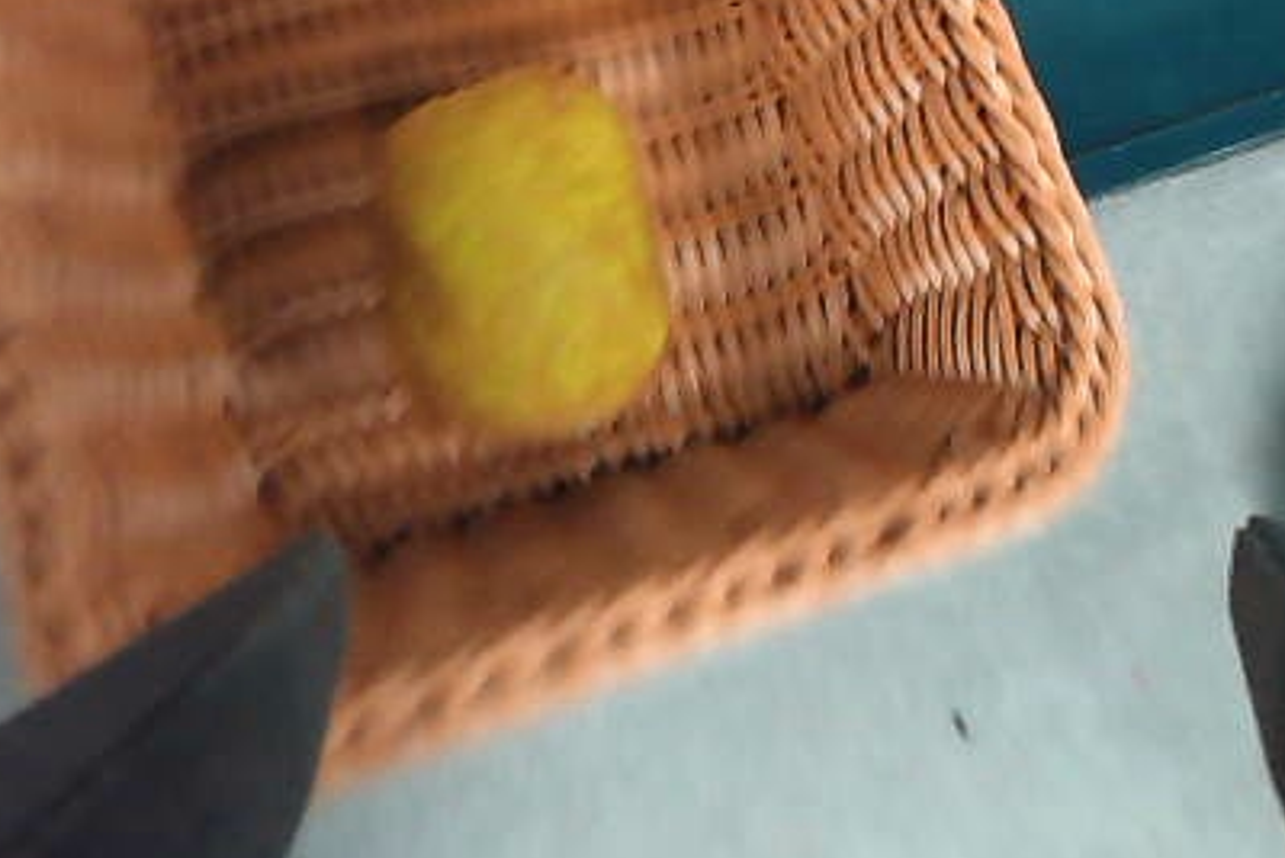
Before I do anything, I need to know how wide the small dull yellowish-brown oval fruit at x=531, y=303 is.
(A) 69 millimeters (B) 35 millimeters (C) 49 millimeters
(C)
the depth at the small dull yellowish-brown oval fruit at x=531, y=303?
(A) 139 millimeters (B) 263 millimeters
(B)
